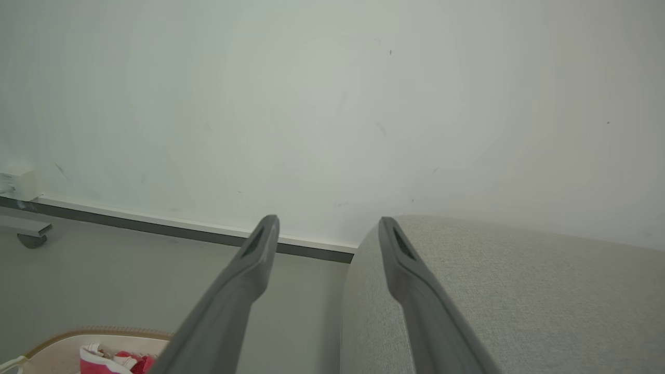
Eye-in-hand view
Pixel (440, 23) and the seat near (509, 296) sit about 20.7 in from each other.
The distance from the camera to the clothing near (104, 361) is 14.8 in.
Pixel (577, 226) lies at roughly 27.9 in from the camera.
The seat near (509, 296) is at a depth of 11.3 in.
